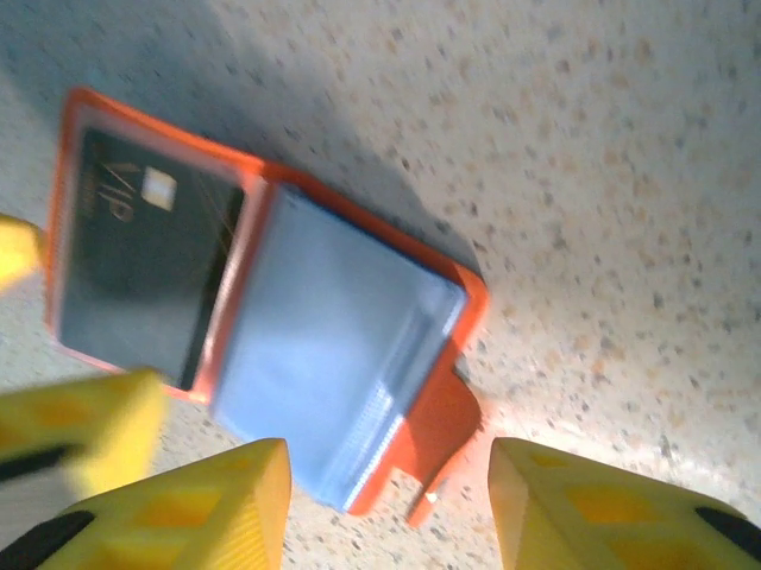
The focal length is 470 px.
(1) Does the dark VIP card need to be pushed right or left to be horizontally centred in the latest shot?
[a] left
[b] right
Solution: [b] right
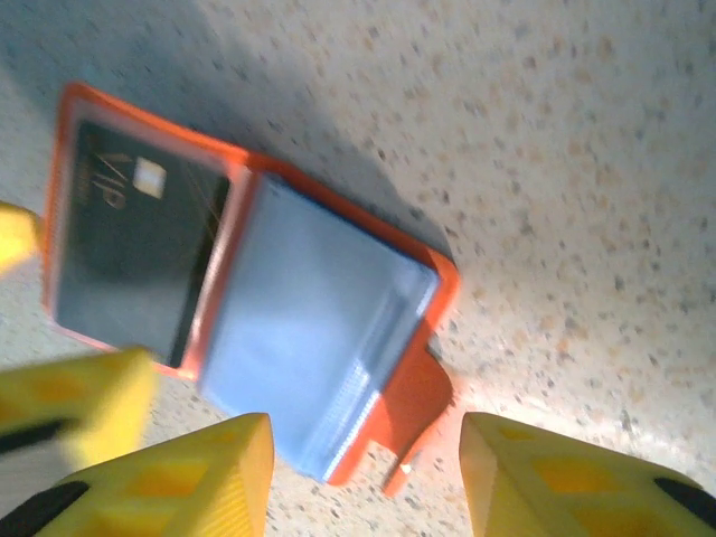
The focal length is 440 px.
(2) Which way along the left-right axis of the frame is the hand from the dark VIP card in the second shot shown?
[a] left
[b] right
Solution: [b] right
